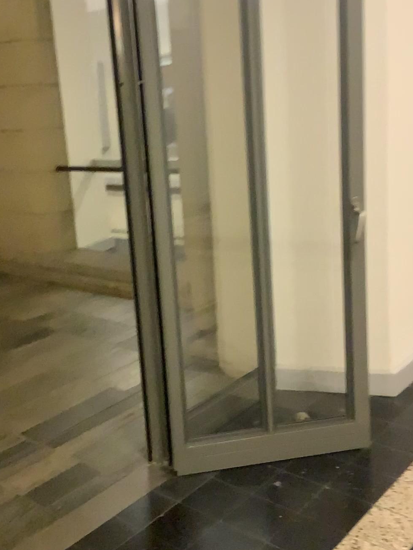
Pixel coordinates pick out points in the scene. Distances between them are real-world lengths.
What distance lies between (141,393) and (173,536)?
61cm

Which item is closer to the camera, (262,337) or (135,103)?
(135,103)

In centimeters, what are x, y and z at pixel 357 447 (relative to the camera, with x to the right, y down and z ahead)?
(63, 72, 288)

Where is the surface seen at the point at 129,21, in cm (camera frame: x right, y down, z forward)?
(-28, -93, 242)

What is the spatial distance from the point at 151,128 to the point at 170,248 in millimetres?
465

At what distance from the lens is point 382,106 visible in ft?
9.73

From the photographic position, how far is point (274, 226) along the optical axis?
10.1 feet

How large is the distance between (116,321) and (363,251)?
2.35 meters

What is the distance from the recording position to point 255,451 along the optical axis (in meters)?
2.81

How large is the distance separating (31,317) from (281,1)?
3.02 meters

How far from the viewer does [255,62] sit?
247 cm

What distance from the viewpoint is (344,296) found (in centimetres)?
273

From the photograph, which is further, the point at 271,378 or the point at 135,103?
the point at 271,378

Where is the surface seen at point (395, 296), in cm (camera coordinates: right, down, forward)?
(92, 10, 334)

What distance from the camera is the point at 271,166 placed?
9.14 ft

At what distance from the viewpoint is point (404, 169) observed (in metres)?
3.32

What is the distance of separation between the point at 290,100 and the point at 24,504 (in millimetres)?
2017

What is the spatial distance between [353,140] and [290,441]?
124 cm

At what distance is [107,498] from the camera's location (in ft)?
8.72

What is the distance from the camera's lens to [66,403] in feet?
11.5
